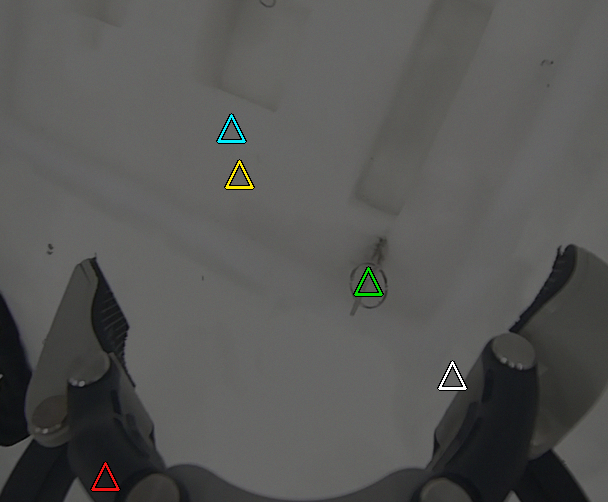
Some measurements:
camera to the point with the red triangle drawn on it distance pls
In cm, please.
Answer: 6.7 cm
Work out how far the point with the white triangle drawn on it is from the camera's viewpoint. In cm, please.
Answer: 22.0 cm
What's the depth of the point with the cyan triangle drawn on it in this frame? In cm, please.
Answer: 19.3 cm
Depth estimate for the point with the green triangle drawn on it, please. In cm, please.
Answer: 20.1 cm
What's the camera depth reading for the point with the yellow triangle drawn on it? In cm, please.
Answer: 19.5 cm
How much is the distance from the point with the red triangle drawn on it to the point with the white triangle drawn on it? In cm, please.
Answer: 19.5 cm
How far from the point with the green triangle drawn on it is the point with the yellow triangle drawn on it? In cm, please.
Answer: 8.4 cm
